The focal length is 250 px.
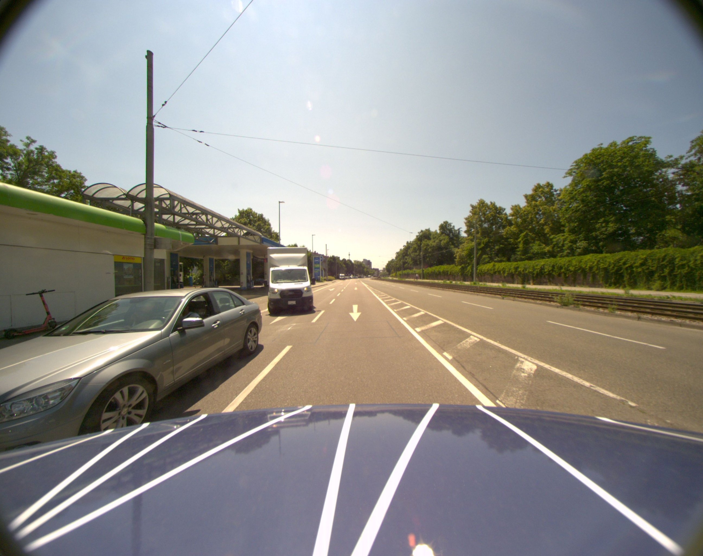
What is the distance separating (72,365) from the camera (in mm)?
2313

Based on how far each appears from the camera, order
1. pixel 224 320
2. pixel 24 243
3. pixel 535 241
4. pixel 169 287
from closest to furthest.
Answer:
pixel 224 320 < pixel 24 243 < pixel 169 287 < pixel 535 241

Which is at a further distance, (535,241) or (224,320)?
(535,241)

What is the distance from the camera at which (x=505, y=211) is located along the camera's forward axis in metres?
46.4

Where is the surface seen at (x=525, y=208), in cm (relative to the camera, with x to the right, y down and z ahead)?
(2740, -1145, 3916)

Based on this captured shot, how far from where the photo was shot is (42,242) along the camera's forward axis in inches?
305

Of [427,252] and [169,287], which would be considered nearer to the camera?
[169,287]

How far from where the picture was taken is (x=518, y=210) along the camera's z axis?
39.2 m

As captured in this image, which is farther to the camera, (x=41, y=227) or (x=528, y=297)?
(x=528, y=297)

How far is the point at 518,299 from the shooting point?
623 inches

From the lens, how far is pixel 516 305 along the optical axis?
502 inches

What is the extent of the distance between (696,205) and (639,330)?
901 inches

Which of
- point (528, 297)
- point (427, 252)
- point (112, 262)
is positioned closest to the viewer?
point (112, 262)

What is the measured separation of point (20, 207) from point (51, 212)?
648 millimetres

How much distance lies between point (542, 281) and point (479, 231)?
20560 mm

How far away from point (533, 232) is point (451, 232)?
38380 millimetres

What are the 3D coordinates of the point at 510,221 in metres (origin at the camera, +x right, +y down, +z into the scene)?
(27.16, -10.22, 42.66)

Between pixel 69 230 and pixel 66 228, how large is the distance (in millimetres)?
110

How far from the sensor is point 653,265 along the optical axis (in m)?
17.5

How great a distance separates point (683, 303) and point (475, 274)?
1193 inches

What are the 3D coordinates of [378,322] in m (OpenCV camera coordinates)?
(0.92, 1.49, 8.78)

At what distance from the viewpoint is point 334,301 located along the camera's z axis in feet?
55.5

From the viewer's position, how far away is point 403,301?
15336 millimetres
